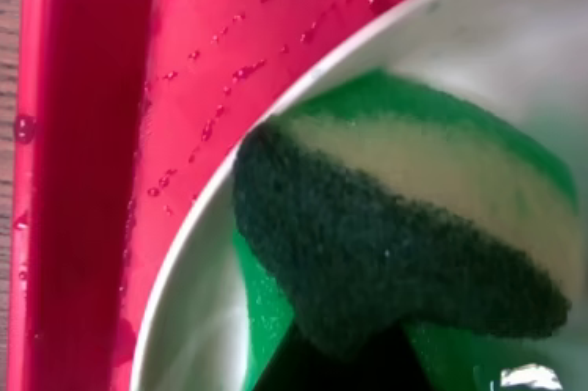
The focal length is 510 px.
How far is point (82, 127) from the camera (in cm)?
8.4
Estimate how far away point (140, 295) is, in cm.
10.5
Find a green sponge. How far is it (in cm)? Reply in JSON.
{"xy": [406, 203], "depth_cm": 8.0}
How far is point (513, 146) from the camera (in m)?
0.09
